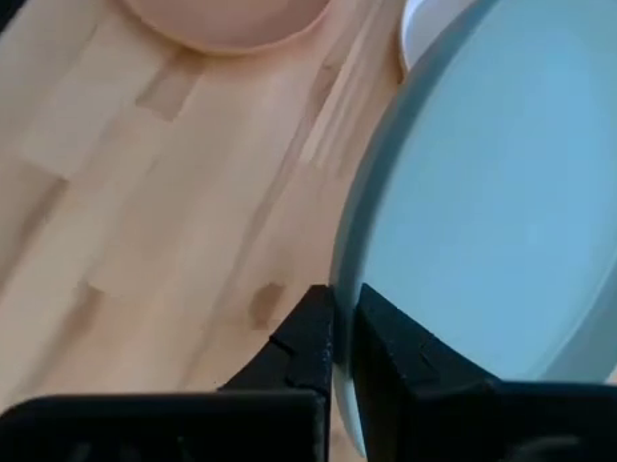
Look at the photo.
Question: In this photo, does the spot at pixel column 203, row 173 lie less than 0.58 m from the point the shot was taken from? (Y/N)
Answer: Y

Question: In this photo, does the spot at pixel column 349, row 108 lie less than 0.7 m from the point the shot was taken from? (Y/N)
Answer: Y

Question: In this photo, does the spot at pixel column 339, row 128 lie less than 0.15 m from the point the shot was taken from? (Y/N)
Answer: N

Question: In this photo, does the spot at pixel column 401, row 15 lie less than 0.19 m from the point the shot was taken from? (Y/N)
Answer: N

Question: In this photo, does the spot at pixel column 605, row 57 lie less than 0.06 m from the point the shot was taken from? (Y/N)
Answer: N

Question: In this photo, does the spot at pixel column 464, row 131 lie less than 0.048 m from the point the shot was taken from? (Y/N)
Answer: N

